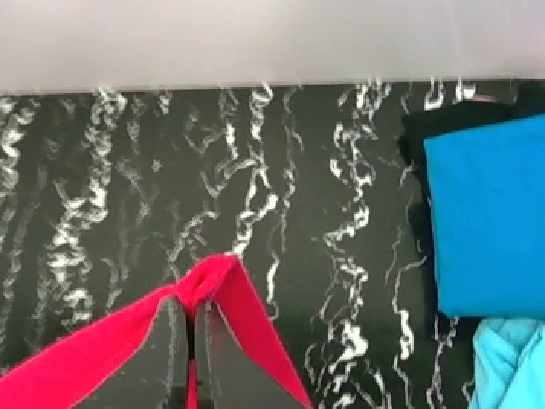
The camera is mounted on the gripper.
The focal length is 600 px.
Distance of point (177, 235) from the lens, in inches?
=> 27.9 in
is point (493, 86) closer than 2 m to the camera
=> yes
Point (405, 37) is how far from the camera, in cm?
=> 74.3 cm
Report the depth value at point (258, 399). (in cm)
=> 8.4 cm
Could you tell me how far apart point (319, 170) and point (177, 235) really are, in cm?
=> 19.0 cm
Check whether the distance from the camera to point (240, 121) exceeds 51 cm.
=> yes
